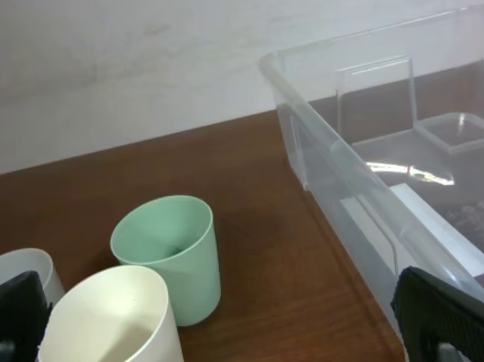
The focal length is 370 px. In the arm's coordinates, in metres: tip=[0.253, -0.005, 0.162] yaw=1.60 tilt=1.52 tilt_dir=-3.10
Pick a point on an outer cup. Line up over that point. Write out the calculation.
Outer cup: at (112, 323)
Spot straight below the gripper: below the picture
Error right in the picture ≈ -0.104 m
Error up in the picture ≈ 0.101 m
Picture right, in the arm's axes = (cos(yaw), sin(yaw)) = (cos(1.60), sin(1.60)) = (-0.029, 1.000)
Picture up, in the arm's axes = (-sin(yaw), cos(yaw)) = (-1.000, -0.029)
Move = error right × picture right + error up × picture up = -0.104 × (-0.029, 1.000) + 0.101 × (-1.000, -0.029) = (-0.098, -0.107) m
Goal = tip + move = (0.253, -0.005) + (-0.098, -0.107) = (0.155, -0.112) m
Length of the move = √((-0.098)² + (-0.107)²) = 0.145 m
Already lined up (within 0.02 m)? 0.145 ≥ 0.02, so no
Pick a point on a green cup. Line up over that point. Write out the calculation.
Green cup: at (164, 237)
Spot straight below the gripper: below the picture
Error right in the picture ≈ -0.078 m
Error up in the picture ≈ 0.180 m
Picture right, in the arm's axes = (cos(yaw), sin(yaw)) = (cos(1.60), sin(1.60)) = (-0.029, 1.000)
Picture up, in the arm's axes = (-sin(yaw), cos(yaw)) = (-1.000, -0.029)
Move = error right × picture right + error up × picture up = -0.078 × (-0.029, 1.000) + 0.180 × (-1.000, -0.029) = (-0.178, -0.083) m
Goal = tip + move = (0.253, -0.005) + (-0.178, -0.083) = (0.075, -0.088) m
Length of the move = √((-0.178)² + (-0.083)²) = 0.196 m
Already lined up (within 0.02 m)? 0.196 ≥ 0.02, so no
